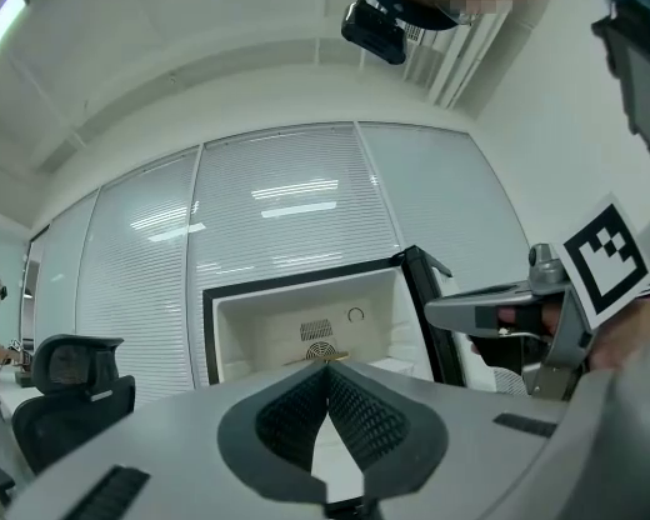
(1) How far away does the container at (309, 353) sit from the point where this was shot? (in inches)
Solution: 18.9 inches.
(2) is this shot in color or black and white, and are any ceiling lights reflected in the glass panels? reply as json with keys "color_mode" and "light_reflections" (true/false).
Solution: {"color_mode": "color", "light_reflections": true}
(3) Depth estimate for pixel (388, 358), please. (in inches)
Solution: 17.9 inches.
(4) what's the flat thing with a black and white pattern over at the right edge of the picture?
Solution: it's a square marker tag, like the printed ones used for camera tracking.
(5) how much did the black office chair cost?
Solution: i can't tell what the chair cost just from a photo.
